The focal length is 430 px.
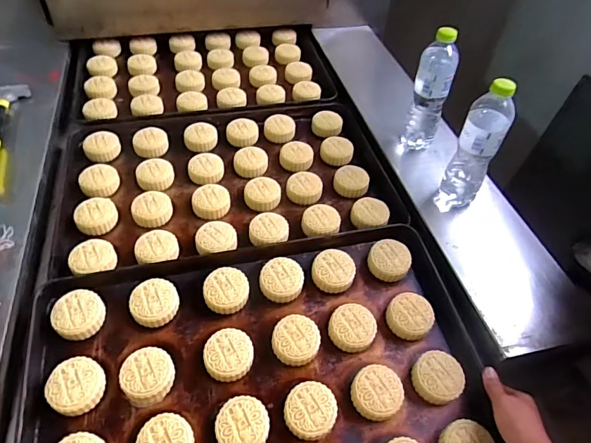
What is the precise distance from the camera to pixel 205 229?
0.72m

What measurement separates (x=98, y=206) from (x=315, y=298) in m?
0.40

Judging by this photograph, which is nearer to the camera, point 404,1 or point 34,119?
point 34,119

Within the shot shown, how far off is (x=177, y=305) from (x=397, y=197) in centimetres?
42.7

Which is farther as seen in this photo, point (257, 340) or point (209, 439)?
point (257, 340)

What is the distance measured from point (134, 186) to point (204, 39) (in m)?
0.56

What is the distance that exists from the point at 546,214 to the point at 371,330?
1019mm

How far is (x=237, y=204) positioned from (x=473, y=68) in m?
1.22

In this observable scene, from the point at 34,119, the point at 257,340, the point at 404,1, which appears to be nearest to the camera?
the point at 257,340

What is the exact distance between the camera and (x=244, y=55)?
3.676ft

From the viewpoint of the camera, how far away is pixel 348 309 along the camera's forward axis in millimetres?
633

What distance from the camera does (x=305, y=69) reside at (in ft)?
3.44

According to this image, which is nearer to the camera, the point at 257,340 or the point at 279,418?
the point at 279,418

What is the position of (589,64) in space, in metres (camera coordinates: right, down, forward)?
(0.778, -0.416, 1.137)

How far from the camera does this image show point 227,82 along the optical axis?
3.418ft

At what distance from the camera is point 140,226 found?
0.76m

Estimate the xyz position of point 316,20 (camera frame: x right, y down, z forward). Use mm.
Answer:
(56, -545, 1163)

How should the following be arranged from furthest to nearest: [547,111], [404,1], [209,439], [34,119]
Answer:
[404,1] > [547,111] > [34,119] > [209,439]

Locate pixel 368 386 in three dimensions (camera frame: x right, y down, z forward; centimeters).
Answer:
(9.6, 21.8, 56.8)

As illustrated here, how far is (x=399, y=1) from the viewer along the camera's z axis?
64.90 inches

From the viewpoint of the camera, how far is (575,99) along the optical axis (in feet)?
3.94

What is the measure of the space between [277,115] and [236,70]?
22.2 cm

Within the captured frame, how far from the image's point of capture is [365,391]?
56.5cm
